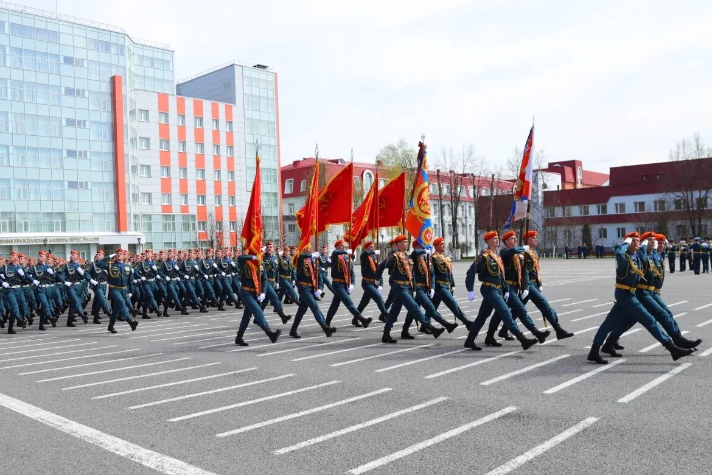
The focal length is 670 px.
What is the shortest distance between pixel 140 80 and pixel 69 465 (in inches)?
2430

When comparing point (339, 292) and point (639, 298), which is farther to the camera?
point (339, 292)

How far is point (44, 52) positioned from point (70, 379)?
164 feet

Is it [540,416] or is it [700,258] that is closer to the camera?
[540,416]

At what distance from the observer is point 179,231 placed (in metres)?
61.1

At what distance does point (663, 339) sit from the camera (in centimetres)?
917

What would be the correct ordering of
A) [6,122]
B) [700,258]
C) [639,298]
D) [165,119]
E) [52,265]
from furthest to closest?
[165,119], [6,122], [700,258], [52,265], [639,298]

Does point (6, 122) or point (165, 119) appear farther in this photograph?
point (165, 119)

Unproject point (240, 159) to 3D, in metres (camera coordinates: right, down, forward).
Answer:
(-11.59, -7.82, 66.68)

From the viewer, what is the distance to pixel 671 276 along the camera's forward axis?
31788mm

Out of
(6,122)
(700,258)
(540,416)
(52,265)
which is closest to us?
(540,416)

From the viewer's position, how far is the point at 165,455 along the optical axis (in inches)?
212

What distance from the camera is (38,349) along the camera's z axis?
12.4m

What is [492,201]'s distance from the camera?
6057 cm

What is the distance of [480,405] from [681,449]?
206 centimetres

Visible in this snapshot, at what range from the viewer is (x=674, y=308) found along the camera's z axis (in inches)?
650

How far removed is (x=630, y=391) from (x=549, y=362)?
2072mm

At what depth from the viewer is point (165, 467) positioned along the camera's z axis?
5073 mm

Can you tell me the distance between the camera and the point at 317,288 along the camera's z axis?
15.1 m

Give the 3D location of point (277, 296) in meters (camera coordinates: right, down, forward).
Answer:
(-1.84, 1.39, 15.57)

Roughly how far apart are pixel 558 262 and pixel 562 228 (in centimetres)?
2044

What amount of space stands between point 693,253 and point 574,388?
29.6 m

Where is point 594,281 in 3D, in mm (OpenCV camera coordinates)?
(10061, 1855, 28590)
